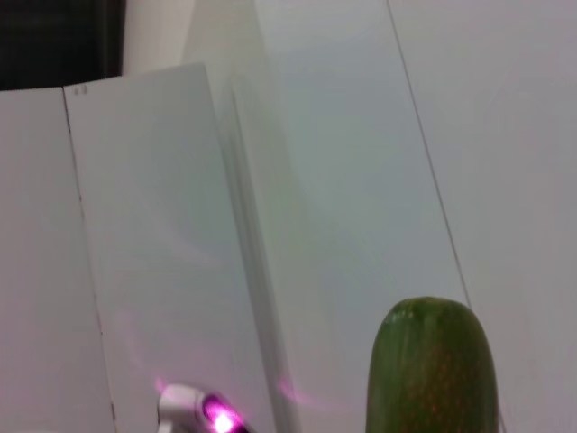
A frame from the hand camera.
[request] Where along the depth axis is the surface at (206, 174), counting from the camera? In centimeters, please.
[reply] The depth is 113.0 centimeters.
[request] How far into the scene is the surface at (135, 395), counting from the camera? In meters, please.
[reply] Roughly 1.100 meters from the viewpoint.
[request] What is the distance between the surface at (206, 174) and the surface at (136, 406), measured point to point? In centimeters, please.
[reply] I get 48.6 centimeters.
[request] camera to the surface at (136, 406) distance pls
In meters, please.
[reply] Maybe 1.099 meters.
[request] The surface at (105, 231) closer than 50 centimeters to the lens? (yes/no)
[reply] no
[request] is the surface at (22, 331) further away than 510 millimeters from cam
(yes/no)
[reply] yes
